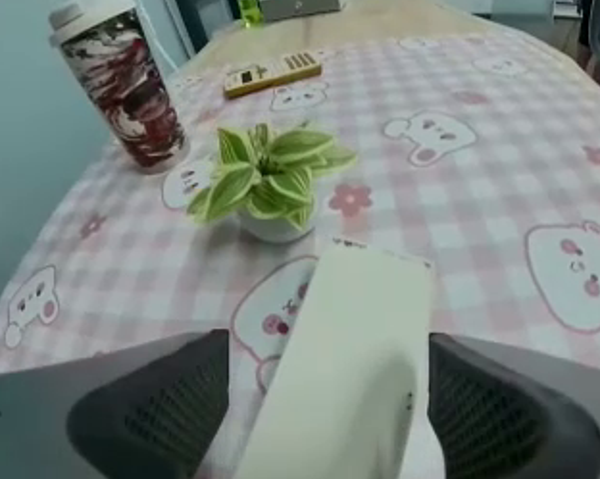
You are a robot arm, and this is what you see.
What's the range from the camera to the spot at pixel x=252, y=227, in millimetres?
204 mm.
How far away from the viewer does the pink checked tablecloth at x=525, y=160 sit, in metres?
0.208 m.
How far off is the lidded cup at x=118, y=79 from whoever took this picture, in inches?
8.8 in.
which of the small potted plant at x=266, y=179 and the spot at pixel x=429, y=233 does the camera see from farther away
The spot at pixel x=429, y=233.
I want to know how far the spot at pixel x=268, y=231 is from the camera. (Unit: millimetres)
202 mm.
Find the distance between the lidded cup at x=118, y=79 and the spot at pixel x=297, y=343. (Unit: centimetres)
27.1 cm.
